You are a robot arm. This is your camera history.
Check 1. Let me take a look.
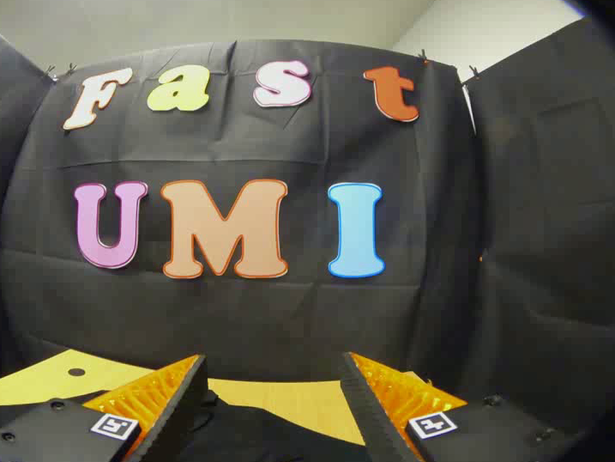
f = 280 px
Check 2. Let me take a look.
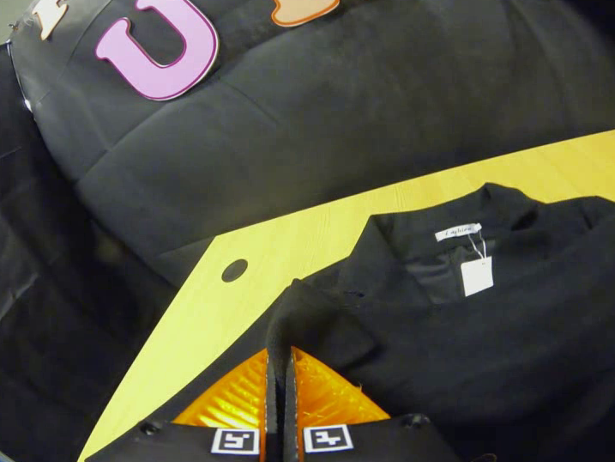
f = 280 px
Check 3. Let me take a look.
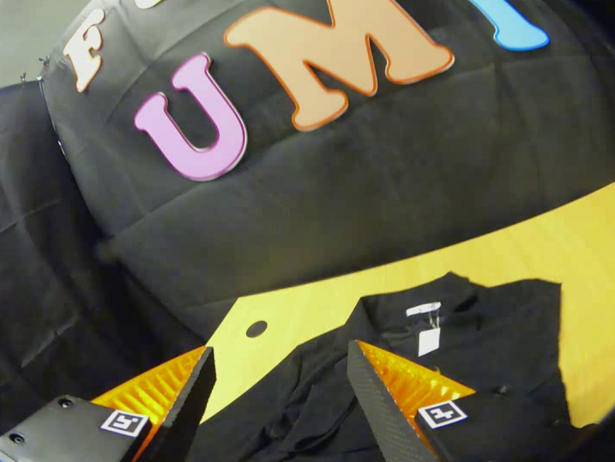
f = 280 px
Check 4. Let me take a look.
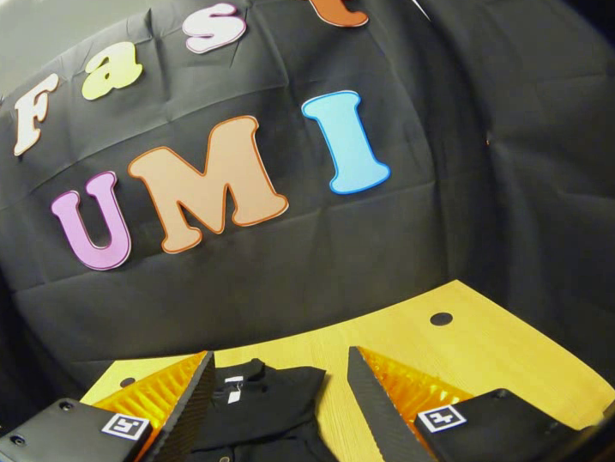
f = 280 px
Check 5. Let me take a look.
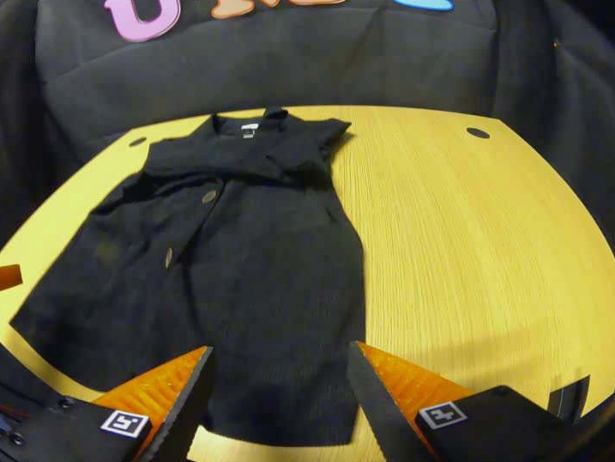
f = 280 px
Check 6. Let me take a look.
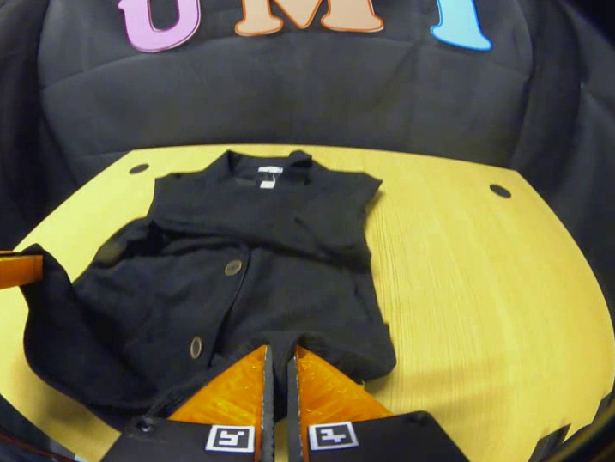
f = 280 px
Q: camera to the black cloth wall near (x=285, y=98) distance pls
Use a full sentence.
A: Seen from the camera, the black cloth wall near (x=285, y=98) lies at a depth of 63.0 cm.
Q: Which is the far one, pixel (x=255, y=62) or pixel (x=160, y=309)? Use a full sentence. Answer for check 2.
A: Comparing pixel (x=255, y=62) with pixel (x=160, y=309), the object at greater depth is pixel (x=160, y=309).
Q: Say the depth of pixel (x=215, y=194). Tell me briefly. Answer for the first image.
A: Pixel (x=215, y=194) lies at roughly 73.6 cm from the camera.
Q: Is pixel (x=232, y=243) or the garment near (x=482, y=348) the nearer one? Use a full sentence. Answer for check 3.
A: In the depth comparison of pixel (x=232, y=243) and the garment near (x=482, y=348), the closer one is the garment near (x=482, y=348).
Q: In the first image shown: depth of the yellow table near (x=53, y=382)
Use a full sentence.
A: Measured from the camera, the yellow table near (x=53, y=382) is 37.1 cm away.
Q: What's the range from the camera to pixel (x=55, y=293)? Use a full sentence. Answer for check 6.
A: From where the picture was taken, pixel (x=55, y=293) is about 15.6 cm away.
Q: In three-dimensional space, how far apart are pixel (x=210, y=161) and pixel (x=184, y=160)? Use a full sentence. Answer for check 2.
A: In the real scene, pixel (x=210, y=161) and pixel (x=184, y=160) are separated by 6.4 cm, point to point.
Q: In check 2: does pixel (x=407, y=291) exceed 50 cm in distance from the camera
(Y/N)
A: N
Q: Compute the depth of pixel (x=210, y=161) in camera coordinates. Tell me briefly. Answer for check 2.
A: The distance between the lens and pixel (x=210, y=161) is 54.4 cm.
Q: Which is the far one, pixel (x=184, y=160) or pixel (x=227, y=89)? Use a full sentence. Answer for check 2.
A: Comparing how far pixel (x=184, y=160) and pixel (x=227, y=89) are from the camera, the farther is pixel (x=184, y=160).
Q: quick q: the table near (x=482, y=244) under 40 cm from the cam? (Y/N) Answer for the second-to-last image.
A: Y
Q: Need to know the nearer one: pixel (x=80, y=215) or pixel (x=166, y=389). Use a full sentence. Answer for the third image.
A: Between pixel (x=80, y=215) and pixel (x=166, y=389), the one more in the foreground is pixel (x=166, y=389).
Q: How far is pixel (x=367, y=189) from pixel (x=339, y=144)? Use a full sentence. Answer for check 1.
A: The segment joining pixel (x=367, y=189) and pixel (x=339, y=144) has a length of 17.1 cm.
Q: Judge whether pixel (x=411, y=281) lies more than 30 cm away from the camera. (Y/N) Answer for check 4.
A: Y
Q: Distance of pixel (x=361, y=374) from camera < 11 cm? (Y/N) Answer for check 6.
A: N
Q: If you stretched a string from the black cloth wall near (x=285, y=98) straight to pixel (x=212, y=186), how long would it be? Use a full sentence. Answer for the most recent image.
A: The distance of the black cloth wall near (x=285, y=98) from pixel (x=212, y=186) is about 36.0 cm.
